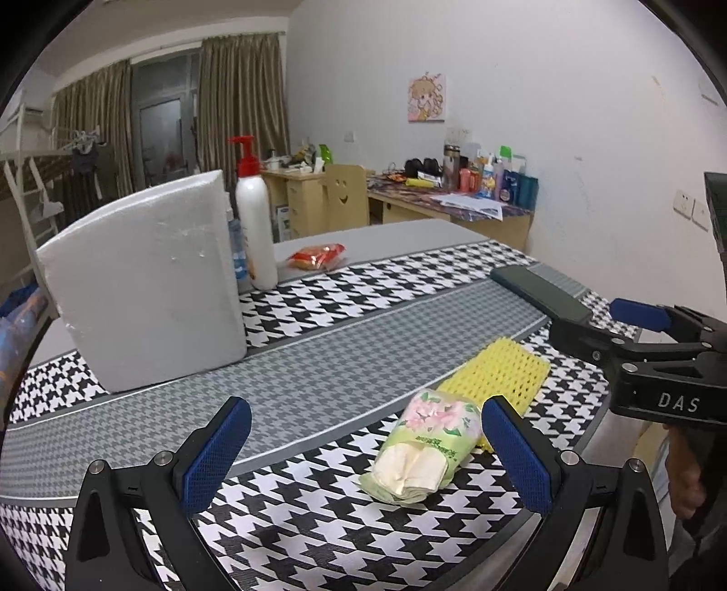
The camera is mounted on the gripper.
the spot at pixel 518,210 vs the white foam box seen at 146,281 nearer: the white foam box seen at 146,281
the green floral tissue pack seen at 425,448 range from camera: 14.0 centimetres
camera range to the red snack packet seen at 318,255: 38.7 centimetres
the green floral tissue pack seen at 425,448 / the white foam box seen at 146,281 distance: 22.0 centimetres
larger camera distance the spot at pixel 554,374 or the white pump bottle seen at 255,227: the white pump bottle seen at 255,227
viewer distance to the spot at pixel 233,516: 12.4 centimetres
